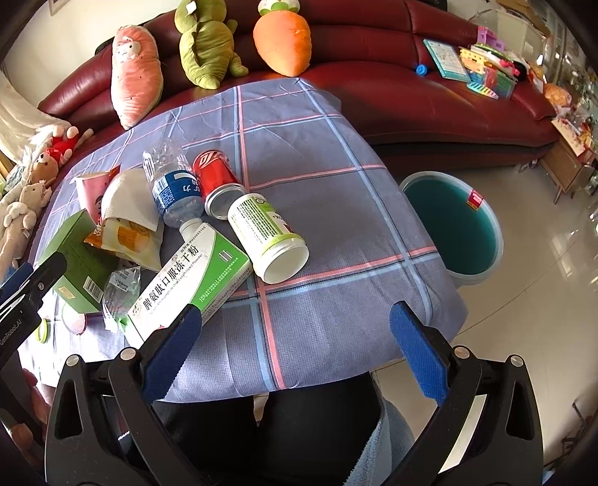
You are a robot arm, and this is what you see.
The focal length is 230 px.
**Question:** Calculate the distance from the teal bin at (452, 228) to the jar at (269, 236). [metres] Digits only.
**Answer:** 0.456

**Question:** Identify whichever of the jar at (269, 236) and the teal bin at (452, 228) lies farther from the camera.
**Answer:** teal bin

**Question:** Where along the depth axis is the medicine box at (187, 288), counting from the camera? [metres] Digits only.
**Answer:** 0.205

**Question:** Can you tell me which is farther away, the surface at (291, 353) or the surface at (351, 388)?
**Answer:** surface at (351, 388)

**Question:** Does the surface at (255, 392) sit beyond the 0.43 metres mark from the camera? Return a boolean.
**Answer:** false

